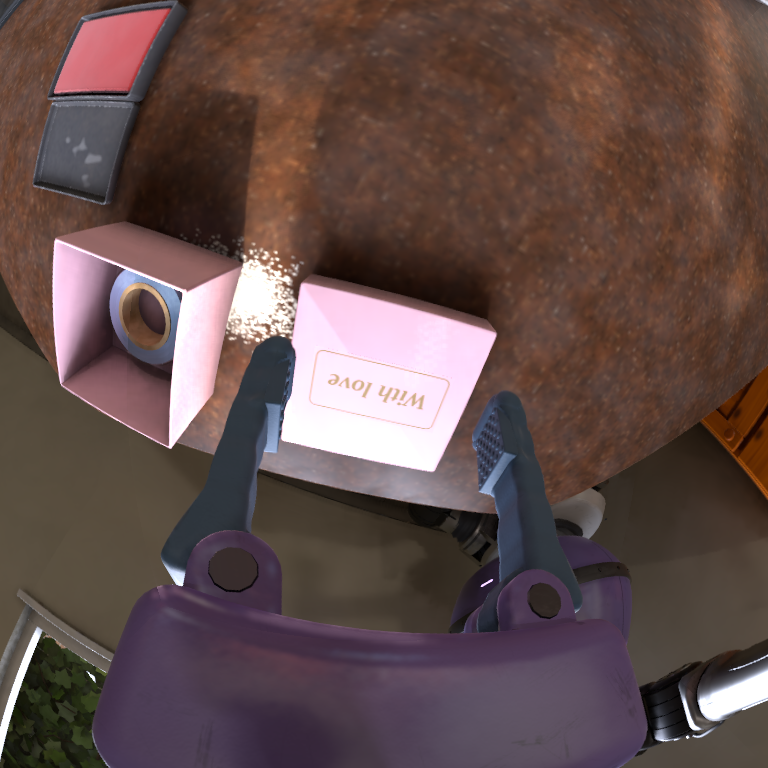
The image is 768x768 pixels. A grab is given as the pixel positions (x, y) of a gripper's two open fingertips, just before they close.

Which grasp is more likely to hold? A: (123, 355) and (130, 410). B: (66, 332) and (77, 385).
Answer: A

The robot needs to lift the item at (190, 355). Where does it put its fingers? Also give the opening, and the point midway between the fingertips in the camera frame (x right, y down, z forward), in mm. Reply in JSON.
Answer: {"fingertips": [[151, 281], [166, 220]], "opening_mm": 35, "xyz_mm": [-118, -69, 134]}

